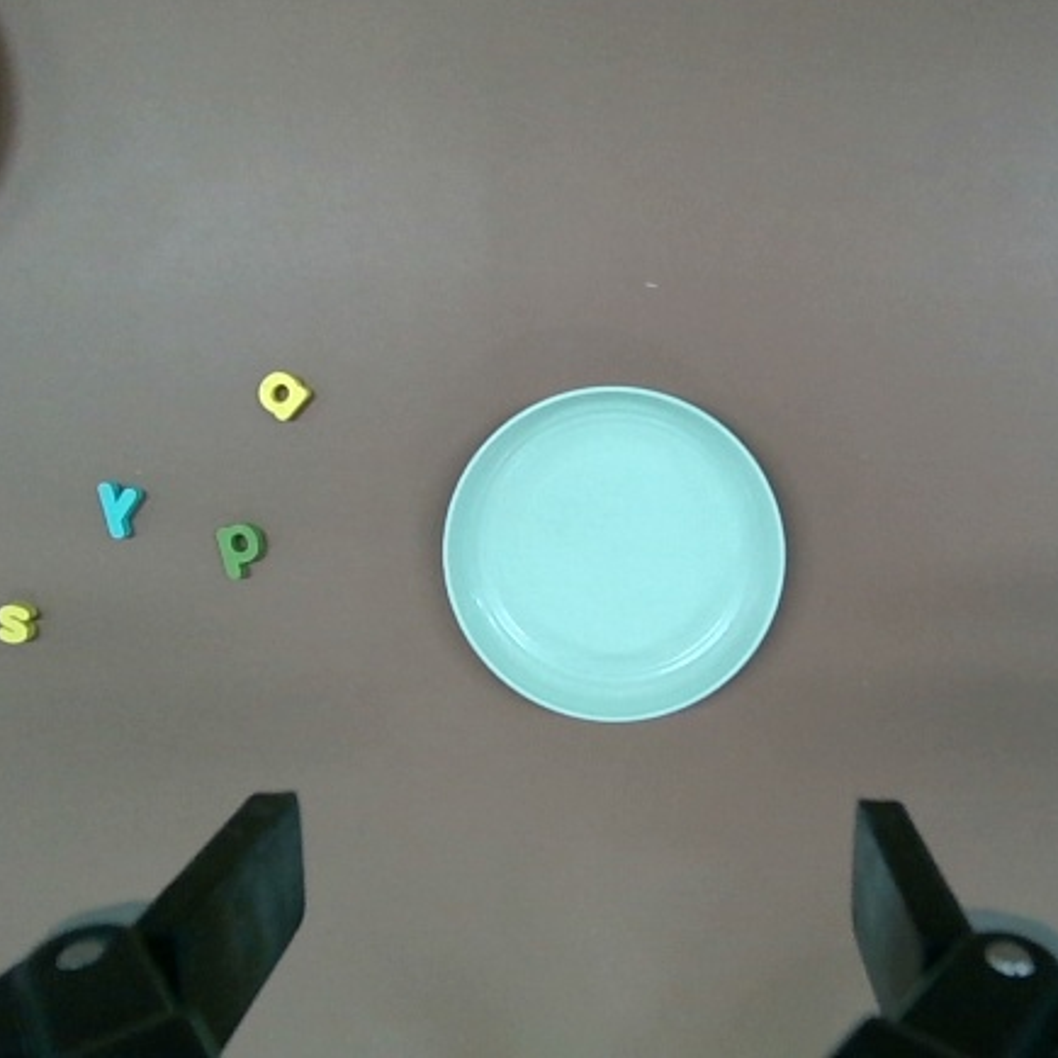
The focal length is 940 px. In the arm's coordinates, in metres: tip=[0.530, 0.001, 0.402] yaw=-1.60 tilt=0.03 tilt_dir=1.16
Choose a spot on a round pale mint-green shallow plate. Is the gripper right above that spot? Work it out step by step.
Round pale mint-green shallow plate: at (611, 541)
Spot straight below the gripper: (644, 508)
Error right in the image: about -0.019 m
Error up in the image: about -0.020 m
Image right, in the arm's axes = (cos(yaw), sin(yaw)) = (cos(-1.60), sin(-1.60)) = (-0.029, -1.000)
Image up, in the arm's axes = (-sin(yaw), cos(yaw)) = (1.000, -0.029)
Move = error right * image right + error up * image up = -0.019 * (-0.029, -1.000) + (-0.020) * (1.000, -0.029) = (-0.019, 0.020) m
Target = tip + move = (0.530, 0.001) + (-0.019, 0.020) = (0.511, 0.021) m
Length of the move = sqrt((-0.019)^2 + 0.020^2) = 0.028 m
Lined up (within 0.02 m)? 0.028 >= 0.02, so no
